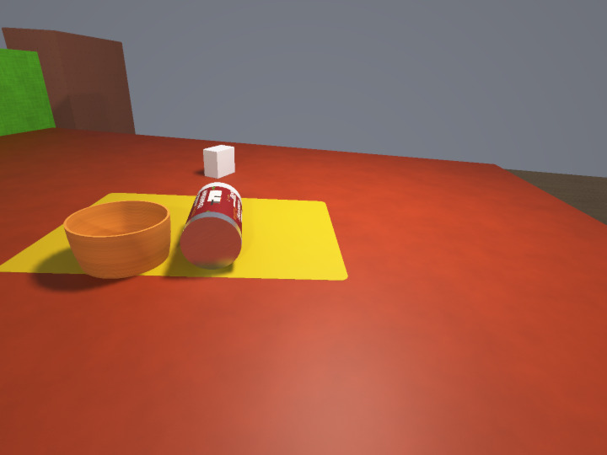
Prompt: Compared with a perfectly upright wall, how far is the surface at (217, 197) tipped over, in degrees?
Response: 84°

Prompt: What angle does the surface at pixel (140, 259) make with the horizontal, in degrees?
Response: 82°

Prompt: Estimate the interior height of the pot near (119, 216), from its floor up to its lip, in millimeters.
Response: 53 mm

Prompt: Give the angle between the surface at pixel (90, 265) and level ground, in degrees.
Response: 80°

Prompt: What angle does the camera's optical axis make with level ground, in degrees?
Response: 25°

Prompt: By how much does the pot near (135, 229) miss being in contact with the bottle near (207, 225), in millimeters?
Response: 18 mm

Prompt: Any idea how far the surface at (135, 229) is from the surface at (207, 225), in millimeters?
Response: 144 mm

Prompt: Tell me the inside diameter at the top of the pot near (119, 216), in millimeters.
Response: 105 mm

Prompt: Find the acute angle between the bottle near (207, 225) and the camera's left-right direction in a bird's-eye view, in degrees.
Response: 81°

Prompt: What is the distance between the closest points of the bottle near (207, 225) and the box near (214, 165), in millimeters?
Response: 195 mm

